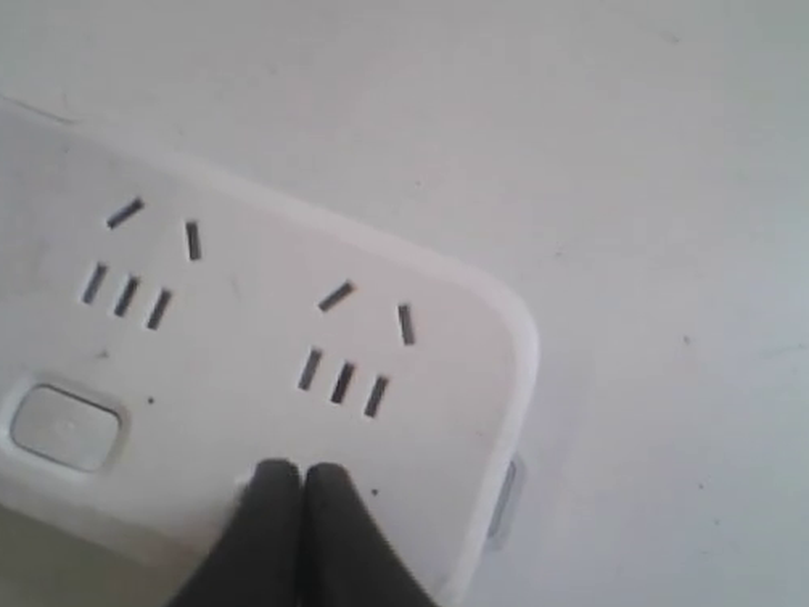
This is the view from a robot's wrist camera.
Operator: wrist camera: gripper needs up or down to point at the power strip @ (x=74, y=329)? Reply in plain English.
Robot: To face the power strip head-on, the arm should shift in its camera frame up.
Operator: Is the power strip still farther away than 1 inch along the line the tool tip is pointing? (Y/N)
Robot: N.
